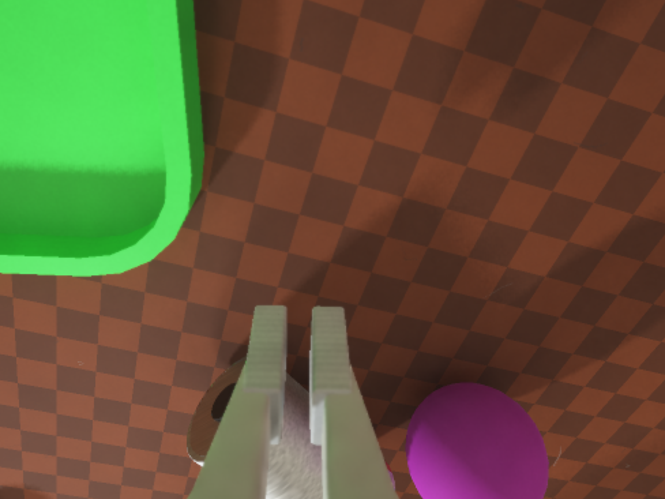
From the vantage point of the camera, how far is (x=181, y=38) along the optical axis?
3.16 inches

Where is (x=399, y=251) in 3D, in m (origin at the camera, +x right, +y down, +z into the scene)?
(0.018, 0.000, 0.120)

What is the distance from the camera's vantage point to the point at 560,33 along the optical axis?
9.3 centimetres

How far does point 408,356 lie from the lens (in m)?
0.141

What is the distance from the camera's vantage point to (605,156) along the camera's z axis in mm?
108

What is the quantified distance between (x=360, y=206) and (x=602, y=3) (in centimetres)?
6.7

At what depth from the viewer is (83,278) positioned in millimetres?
121

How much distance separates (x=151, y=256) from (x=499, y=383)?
11.6cm

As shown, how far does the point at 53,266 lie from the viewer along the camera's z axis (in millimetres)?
103

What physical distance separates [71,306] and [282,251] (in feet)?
0.212

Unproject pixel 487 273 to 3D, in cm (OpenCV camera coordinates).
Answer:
(4.3, 0.7, 12.5)

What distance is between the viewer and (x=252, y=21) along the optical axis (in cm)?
8.9

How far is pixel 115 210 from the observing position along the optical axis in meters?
0.107

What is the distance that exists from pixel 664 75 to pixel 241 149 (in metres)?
0.097
